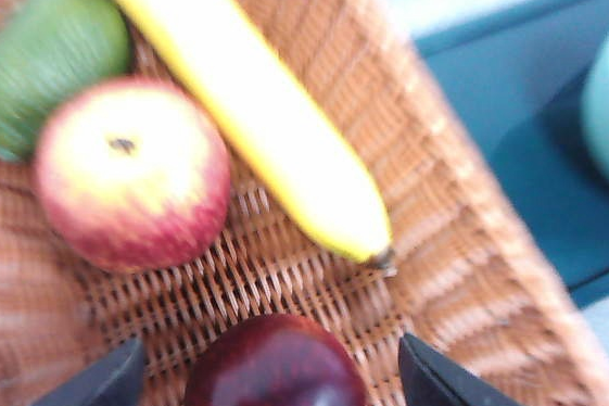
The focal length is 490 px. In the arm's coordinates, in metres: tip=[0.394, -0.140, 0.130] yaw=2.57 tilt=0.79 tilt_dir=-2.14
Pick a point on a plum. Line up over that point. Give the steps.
Plum: at (276, 398)
Going straight down, the gripper lands at: (277, 371)
Error right in the image ~ 0.000 m
Error up in the image ~ -0.009 m
Image right, in the arm's axes = (cos(yaw), sin(yaw)) = (cos(2.57), sin(2.57)) = (-0.841, 0.541)
Image up, in the arm's axes = (-sin(yaw), cos(yaw)) = (-0.541, -0.841)
Move = error right * image right + error up * image up = 0.000 * (-0.841, 0.541) + (-0.009) * (-0.541, -0.841) = (0.005, 0.008) m
Goal = tip + move = (0.394, -0.140) + (0.005, 0.008) = (0.399, -0.132) m
Distance to move = sqrt(0.005**2 + 0.008**2) = 0.009 m
Lined up before moving (within 0.02 m)? 0.009 < 0.02, so yes
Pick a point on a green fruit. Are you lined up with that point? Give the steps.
Green fruit: at (50, 61)
Going straight down, the gripper lands at: (277, 371)
Error right in the image ~ -0.089 m
Error up in the image ~ 0.120 m
Image right, in the arm's axes = (cos(yaw), sin(yaw)) = (cos(2.57), sin(2.57)) = (-0.841, 0.541)
Image up, in the arm's axes = (-sin(yaw), cos(yaw)) = (-0.541, -0.841)
Move = error right * image right + error up * image up = -0.089 * (-0.841, 0.541) + 0.120 * (-0.541, -0.841) = (0.010, -0.149) m
Goal = tip + move = (0.394, -0.140) + (0.010, -0.149) = (0.404, -0.289) m
Distance to move = sqrt(0.010**2 + (-0.149)**2) = 0.149 m
Lined up (within 0.02 m)? 0.149 >= 0.02, so no
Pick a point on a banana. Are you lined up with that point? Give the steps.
Banana: at (249, 105)
Going straight down, the gripper lands at: (277, 371)
Error right in the image ~ -0.011 m
Error up in the image ~ 0.107 m
Image right, in the arm's axes = (cos(yaw), sin(yaw)) = (cos(2.57), sin(2.57)) = (-0.841, 0.541)
Image up, in the arm's axes = (-sin(yaw), cos(yaw)) = (-0.541, -0.841)
Move = error right * image right + error up * image up = -0.011 * (-0.841, 0.541) + 0.107 * (-0.541, -0.841) = (-0.049, -0.096) m
Goal = tip + move = (0.394, -0.140) + (-0.049, -0.096) = (0.345, -0.236) m
Distance to move = sqrt((-0.049)**2 + (-0.096)**2) = 0.108 m
Lined up (within 0.02 m)? 0.108 >= 0.02, so no
